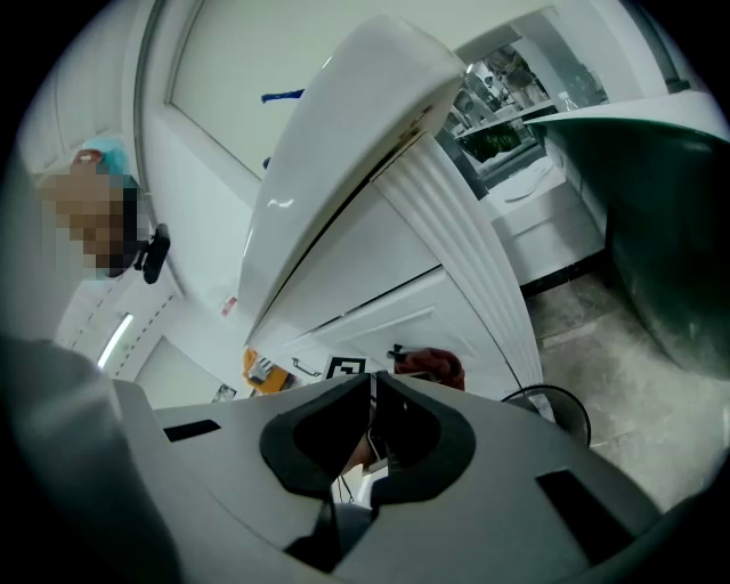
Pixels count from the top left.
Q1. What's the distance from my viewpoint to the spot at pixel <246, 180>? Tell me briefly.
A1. The spot at pixel <246, 180> sits 717 millimetres from the camera.

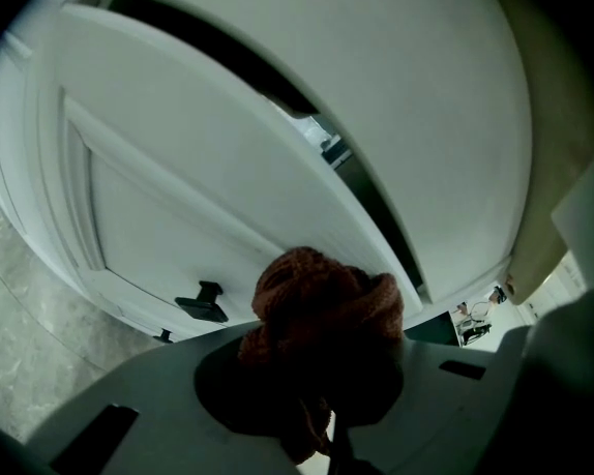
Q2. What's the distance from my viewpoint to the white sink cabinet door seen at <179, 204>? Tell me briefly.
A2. The white sink cabinet door seen at <179, 204> sits 49 millimetres from the camera.

